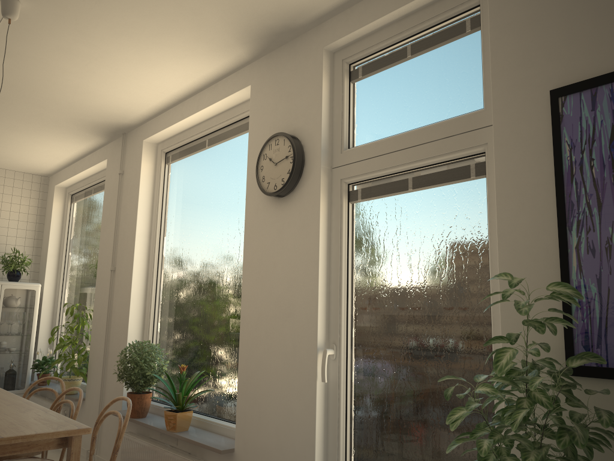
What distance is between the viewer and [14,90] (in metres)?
3.97

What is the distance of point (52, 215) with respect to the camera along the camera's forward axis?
20.4 feet

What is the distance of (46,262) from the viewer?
6.12 meters

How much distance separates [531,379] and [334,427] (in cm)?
141

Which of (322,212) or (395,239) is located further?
(322,212)

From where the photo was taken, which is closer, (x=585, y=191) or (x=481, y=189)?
(x=585, y=191)

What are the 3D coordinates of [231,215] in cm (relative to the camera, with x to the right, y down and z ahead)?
(-53, -8, 371)

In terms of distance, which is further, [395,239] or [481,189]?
[395,239]

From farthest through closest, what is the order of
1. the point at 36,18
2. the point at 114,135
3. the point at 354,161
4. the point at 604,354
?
the point at 114,135 > the point at 36,18 > the point at 354,161 > the point at 604,354

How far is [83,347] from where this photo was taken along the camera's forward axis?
4.89 metres

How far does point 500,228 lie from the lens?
202 centimetres

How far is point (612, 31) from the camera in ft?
5.94

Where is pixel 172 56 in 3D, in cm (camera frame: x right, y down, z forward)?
(-85, -109, 339)

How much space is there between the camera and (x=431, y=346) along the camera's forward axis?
7.58ft

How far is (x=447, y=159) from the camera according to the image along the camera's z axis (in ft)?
7.76

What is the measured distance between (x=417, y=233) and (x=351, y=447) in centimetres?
108

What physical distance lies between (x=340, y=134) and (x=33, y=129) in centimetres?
332

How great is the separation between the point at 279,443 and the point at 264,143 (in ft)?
5.60

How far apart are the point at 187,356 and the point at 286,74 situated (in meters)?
2.14

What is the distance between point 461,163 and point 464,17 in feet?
2.23

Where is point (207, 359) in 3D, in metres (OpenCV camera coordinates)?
(-0.69, 0.92, 3.69)

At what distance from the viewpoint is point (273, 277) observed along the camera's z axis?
9.84ft

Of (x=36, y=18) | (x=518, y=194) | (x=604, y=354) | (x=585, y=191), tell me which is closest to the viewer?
(x=604, y=354)
